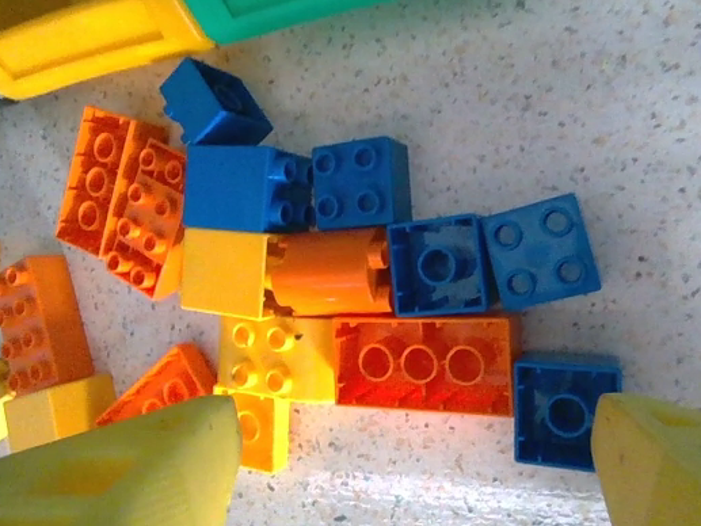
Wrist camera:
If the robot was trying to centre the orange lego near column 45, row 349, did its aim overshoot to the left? no
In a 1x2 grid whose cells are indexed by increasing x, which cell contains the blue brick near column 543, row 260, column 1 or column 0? column 1
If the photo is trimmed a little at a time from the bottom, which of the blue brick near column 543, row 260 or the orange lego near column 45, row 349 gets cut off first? the orange lego
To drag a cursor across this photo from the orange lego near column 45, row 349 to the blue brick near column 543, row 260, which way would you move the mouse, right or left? right
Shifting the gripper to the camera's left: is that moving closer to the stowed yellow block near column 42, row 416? yes
